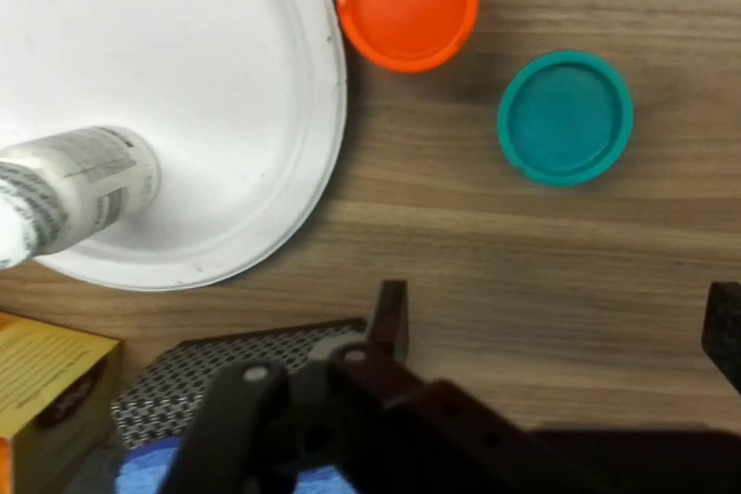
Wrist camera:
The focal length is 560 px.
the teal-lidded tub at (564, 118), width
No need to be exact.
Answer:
approximately 5 cm
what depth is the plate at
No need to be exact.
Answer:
approximately 26 cm
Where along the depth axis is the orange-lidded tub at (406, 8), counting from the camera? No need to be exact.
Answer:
approximately 20 cm
